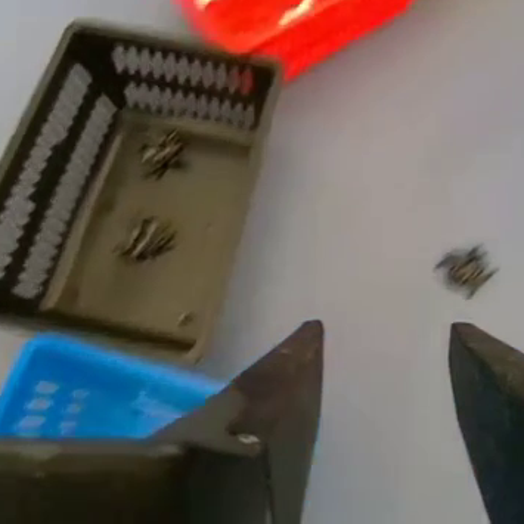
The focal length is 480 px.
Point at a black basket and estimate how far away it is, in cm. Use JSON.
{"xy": [117, 200], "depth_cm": 26.5}
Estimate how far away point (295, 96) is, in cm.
29.6
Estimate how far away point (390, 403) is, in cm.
24.0
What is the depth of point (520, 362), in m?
0.081
